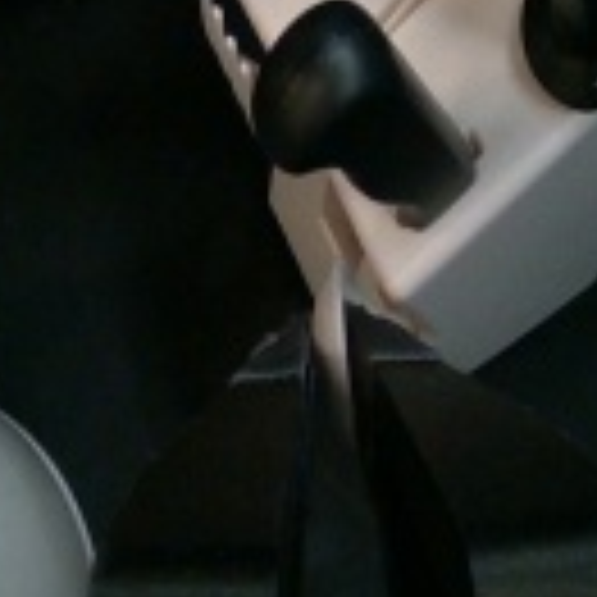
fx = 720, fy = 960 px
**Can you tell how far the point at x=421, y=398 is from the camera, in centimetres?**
10.3cm

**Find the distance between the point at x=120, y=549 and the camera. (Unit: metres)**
0.076m

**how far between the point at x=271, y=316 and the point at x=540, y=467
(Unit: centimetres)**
15.3cm

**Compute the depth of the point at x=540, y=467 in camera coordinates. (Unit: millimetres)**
85mm

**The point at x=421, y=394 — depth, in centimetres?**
10.4cm

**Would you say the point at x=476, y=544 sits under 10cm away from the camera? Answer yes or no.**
yes

